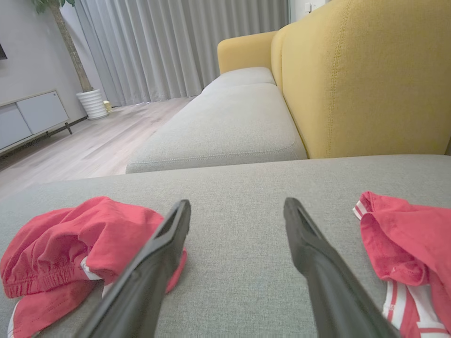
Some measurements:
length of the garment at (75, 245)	18 cm
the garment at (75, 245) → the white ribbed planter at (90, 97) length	362 cm
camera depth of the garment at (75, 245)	22 cm
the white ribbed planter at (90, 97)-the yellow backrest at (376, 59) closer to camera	the yellow backrest
